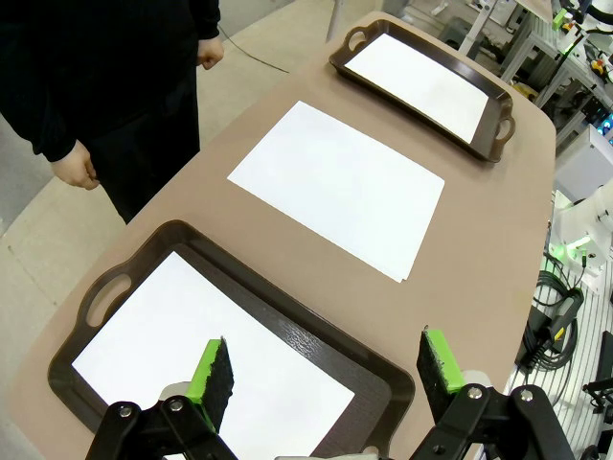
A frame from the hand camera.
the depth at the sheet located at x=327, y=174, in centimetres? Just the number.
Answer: 53.4
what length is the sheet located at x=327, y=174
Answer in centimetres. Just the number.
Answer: 29.8
